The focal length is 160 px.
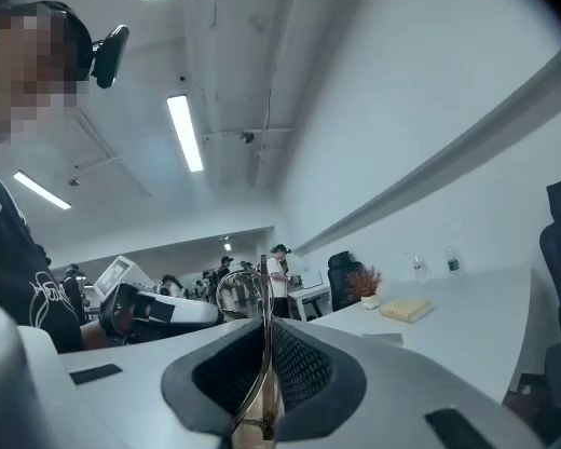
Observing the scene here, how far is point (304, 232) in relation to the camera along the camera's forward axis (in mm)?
2589

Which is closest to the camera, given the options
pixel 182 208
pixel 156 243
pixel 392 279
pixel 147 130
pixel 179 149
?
pixel 392 279

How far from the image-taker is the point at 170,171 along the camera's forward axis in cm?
264.8

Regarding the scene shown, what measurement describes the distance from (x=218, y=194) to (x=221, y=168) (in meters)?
0.665

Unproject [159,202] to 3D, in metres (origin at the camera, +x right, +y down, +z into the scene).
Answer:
(-2.630, -0.536, 3.036)

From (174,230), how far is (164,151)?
5.101 feet

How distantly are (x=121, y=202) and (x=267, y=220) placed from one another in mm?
3428

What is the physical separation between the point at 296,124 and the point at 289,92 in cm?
49.2

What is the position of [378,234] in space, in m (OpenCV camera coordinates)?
(0.897, 0.080, 1.388)

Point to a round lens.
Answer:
(238,290)

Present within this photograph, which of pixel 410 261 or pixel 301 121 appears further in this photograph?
pixel 301 121

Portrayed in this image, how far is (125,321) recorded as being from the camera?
5.10 inches

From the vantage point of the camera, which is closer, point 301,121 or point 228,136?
point 301,121

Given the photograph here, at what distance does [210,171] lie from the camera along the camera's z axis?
2887mm

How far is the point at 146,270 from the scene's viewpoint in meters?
3.395

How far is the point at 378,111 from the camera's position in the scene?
988 millimetres

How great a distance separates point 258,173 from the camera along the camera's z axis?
321.7 cm

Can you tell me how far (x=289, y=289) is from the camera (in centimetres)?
262.6
